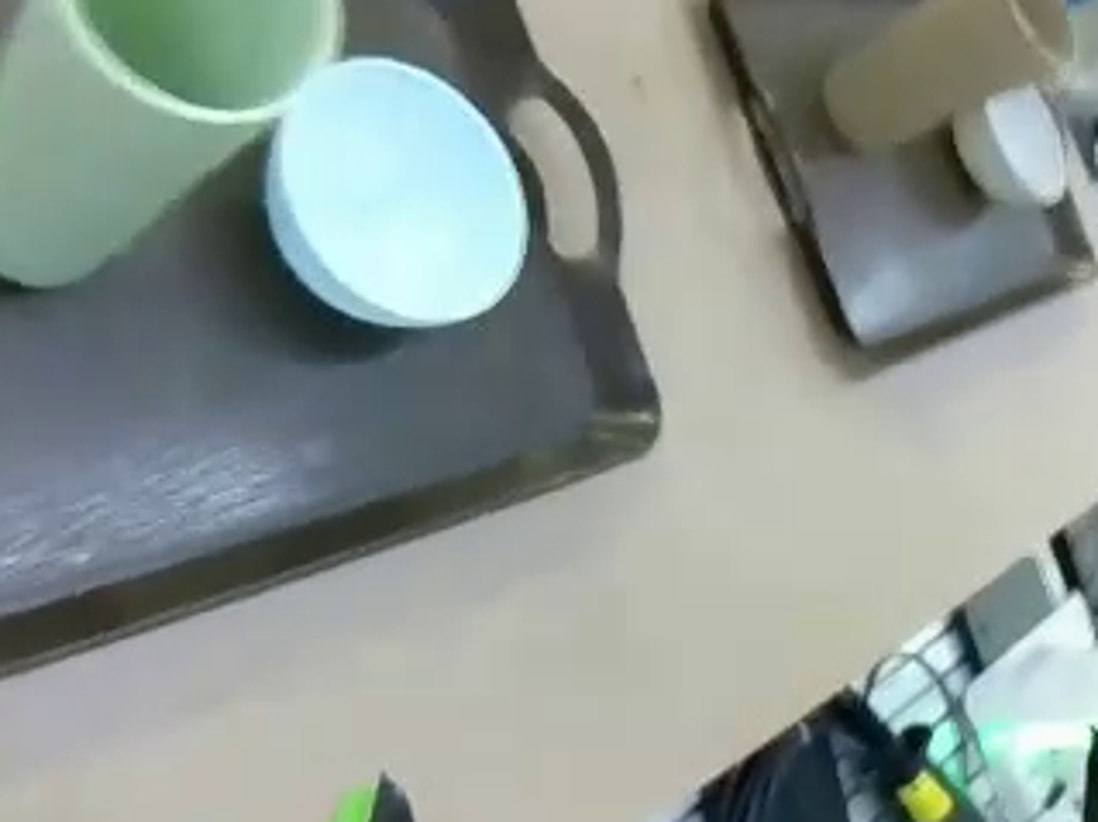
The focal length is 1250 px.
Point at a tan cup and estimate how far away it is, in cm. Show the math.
Position in the image: (993, 32)
Endpoints: (913, 10), (979, 102)
Size in pixels = √((979 − 913)² + (102 − 10)²) = 113 px
Physical size ≈ 7.2 cm
Distance = focal length × physical size / size in pixels = 1250 × 7.2 / 113 = 79.6 cm
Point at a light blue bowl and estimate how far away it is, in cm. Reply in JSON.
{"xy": [394, 187], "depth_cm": 48.1}
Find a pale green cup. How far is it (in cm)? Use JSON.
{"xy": [180, 8], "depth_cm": 37.3}
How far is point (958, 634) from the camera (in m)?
1.00
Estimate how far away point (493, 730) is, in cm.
50.2
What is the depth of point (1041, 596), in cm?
108.7
